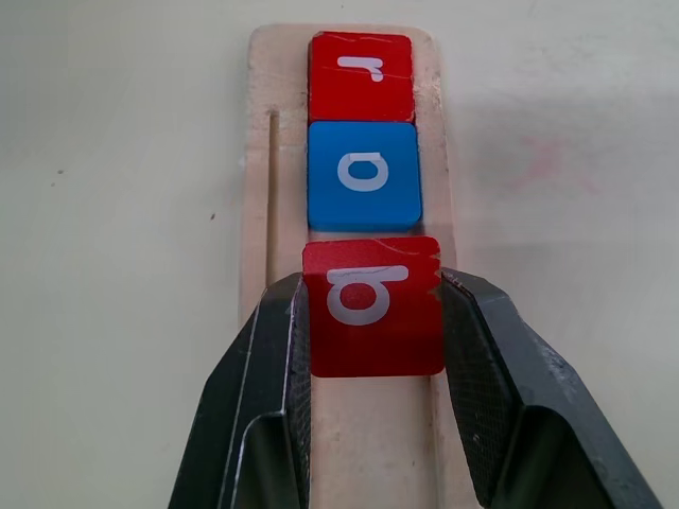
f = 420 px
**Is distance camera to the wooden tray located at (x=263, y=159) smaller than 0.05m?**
no

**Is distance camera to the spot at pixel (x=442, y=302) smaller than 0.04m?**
no

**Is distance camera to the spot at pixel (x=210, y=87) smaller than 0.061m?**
no

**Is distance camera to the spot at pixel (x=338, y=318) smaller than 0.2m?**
yes

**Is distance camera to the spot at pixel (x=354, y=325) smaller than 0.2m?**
yes

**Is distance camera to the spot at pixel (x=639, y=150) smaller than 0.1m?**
no

